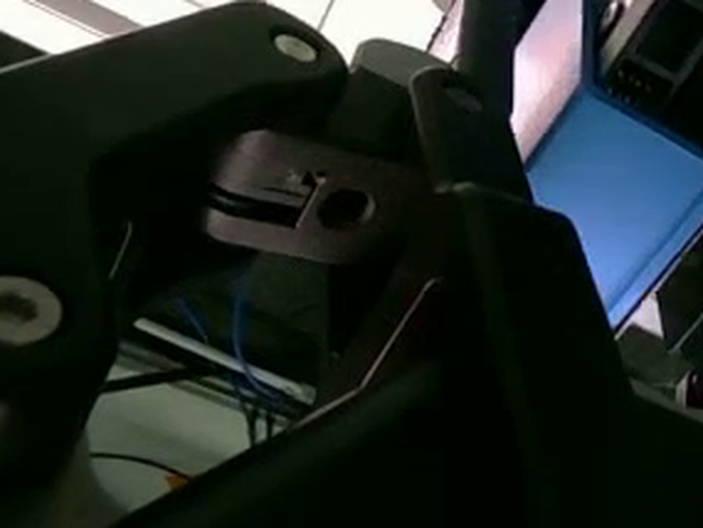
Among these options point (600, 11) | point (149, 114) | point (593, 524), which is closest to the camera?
point (593, 524)

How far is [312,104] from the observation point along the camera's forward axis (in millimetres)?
105

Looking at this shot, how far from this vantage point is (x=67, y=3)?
290 millimetres

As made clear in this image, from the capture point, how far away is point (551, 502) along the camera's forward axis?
0.217ft

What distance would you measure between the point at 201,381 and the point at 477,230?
1283mm

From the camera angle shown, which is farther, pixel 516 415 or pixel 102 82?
pixel 102 82

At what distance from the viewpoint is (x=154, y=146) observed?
8.9 centimetres

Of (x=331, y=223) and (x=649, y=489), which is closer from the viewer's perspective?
(x=649, y=489)

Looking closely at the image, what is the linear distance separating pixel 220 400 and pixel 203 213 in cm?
127.9

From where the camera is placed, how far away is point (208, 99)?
0.310 ft

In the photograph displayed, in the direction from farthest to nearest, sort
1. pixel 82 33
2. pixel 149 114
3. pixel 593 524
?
pixel 82 33, pixel 149 114, pixel 593 524

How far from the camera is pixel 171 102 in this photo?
9.3 centimetres

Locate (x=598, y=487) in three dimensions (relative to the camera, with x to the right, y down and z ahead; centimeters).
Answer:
(1.7, 1.6, 6.9)

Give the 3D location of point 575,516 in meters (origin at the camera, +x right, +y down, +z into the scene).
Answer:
(0.015, 0.017, 0.066)

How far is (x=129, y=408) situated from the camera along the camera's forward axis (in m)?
1.383

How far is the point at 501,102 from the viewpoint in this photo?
11.8 centimetres

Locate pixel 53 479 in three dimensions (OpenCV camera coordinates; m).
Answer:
(-0.020, 0.015, 0.073)

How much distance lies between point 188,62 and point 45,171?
2.3 cm

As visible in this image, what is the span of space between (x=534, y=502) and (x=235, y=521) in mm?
19

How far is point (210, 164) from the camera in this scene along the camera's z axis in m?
0.100

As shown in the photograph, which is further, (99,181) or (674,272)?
(674,272)
